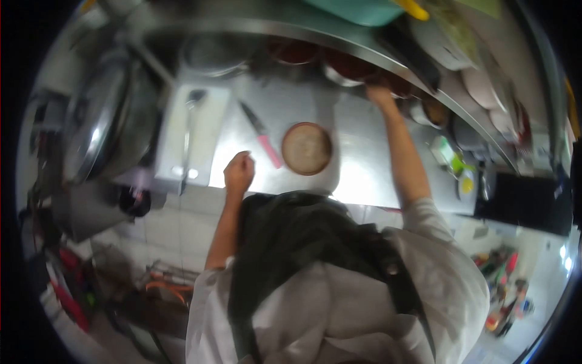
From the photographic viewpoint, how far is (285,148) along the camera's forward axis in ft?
1.879

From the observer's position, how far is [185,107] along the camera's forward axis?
18.52 inches

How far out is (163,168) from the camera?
0.531 metres

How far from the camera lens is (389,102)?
410 millimetres

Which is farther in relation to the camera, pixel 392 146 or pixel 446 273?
pixel 392 146

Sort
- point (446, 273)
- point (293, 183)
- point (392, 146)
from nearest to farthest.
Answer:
point (446, 273)
point (392, 146)
point (293, 183)

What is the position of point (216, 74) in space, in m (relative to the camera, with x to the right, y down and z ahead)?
(-0.277, -0.361, 0.488)

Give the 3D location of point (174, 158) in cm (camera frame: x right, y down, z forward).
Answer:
(-41.9, -8.4, 50.9)

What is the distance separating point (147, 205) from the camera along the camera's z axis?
104.2 centimetres

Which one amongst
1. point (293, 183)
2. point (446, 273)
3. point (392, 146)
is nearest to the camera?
point (446, 273)

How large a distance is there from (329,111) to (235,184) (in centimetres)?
41.1

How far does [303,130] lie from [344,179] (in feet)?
4.683

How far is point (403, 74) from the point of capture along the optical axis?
0.924ft

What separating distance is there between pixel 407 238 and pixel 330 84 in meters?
0.578

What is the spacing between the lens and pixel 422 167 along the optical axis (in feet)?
1.226

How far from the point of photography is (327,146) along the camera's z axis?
60.7 centimetres

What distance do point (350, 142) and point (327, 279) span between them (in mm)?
1608

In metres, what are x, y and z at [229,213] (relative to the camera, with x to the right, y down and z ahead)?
(-0.198, 0.080, 0.482)

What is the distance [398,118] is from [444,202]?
0.790 m

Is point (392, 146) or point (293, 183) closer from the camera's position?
point (392, 146)

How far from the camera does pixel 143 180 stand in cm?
91.3

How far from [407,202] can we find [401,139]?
14.9cm
